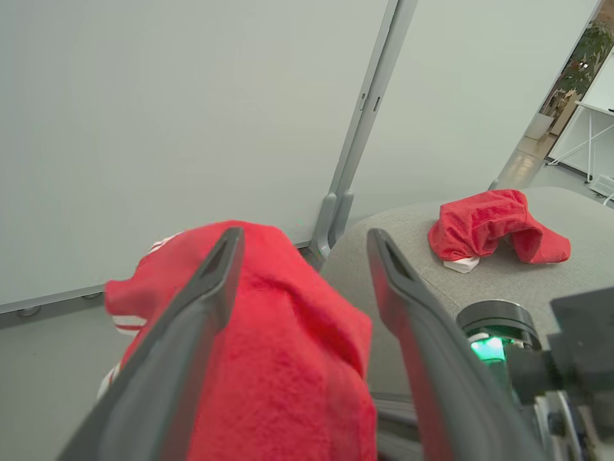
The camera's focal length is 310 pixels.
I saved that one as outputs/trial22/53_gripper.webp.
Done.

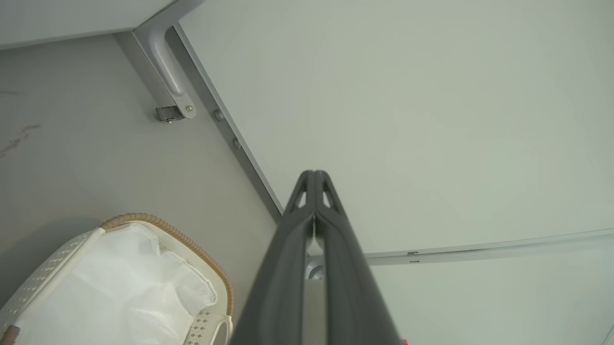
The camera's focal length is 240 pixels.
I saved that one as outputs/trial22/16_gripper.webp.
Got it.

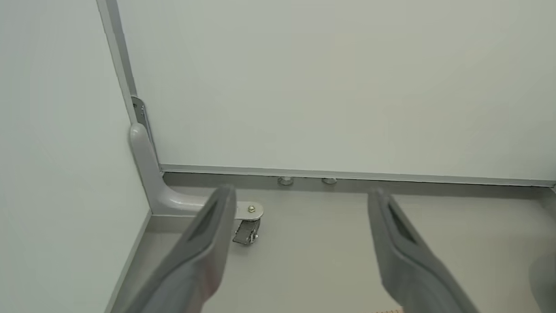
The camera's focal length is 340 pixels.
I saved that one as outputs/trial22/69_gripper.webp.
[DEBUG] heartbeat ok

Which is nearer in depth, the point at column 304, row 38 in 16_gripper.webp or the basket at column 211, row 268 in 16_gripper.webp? the basket at column 211, row 268 in 16_gripper.webp
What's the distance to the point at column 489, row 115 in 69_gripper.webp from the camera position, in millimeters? around 644 millimetres
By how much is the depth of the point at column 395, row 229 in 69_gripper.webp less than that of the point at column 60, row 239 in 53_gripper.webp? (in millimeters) 405 millimetres
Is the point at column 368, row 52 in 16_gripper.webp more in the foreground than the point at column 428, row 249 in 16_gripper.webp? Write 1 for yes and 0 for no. 1
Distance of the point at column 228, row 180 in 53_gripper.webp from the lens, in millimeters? around 621 millimetres
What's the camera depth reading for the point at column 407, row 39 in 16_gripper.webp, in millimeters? around 477 millimetres
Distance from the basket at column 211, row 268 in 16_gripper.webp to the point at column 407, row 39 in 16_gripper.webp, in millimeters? around 600 millimetres
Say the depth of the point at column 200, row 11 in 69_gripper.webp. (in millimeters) around 536 millimetres
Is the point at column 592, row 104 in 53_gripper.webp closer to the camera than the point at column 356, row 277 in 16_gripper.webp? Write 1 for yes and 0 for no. 0
